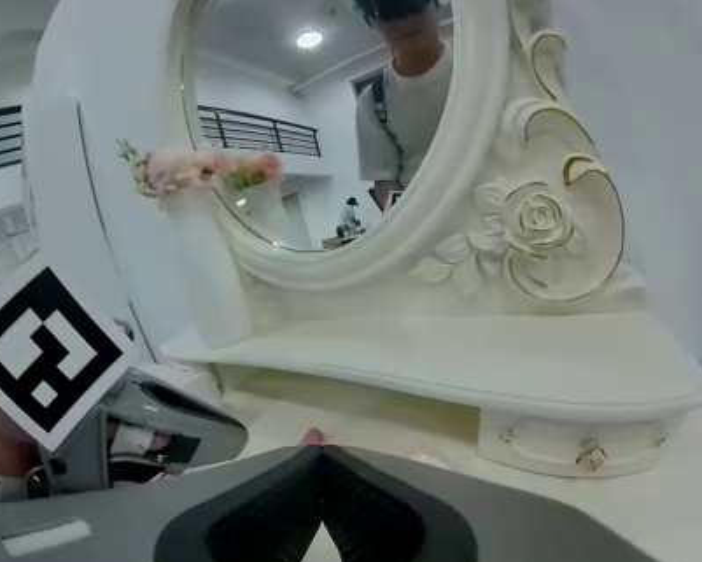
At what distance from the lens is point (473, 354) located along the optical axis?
0.21 m

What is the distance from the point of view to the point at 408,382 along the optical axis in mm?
200

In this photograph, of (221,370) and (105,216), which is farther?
(105,216)

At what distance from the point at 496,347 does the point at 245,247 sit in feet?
1.18

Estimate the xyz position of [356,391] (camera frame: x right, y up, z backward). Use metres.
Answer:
(0.009, -0.149, -0.338)

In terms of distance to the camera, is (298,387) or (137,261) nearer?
(298,387)

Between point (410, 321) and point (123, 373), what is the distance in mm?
280

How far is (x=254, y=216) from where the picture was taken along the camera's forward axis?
461mm

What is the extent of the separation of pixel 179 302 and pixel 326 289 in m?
0.54

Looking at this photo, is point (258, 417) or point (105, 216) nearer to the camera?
point (258, 417)

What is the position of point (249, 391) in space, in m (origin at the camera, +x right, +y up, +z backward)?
(-0.165, -0.180, -0.389)

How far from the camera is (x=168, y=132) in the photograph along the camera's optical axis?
403 mm

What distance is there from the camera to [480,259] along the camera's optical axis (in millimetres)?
262

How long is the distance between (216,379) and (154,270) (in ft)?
1.70

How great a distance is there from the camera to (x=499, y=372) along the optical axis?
0.597 feet

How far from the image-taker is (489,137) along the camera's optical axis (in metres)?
0.22

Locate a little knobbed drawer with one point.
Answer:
(583,447)

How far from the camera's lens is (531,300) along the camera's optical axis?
0.24 m
